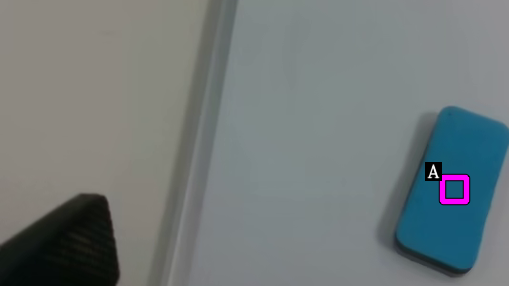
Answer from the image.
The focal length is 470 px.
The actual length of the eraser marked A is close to 3.9 inches.
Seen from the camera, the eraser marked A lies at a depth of 11.4 inches.
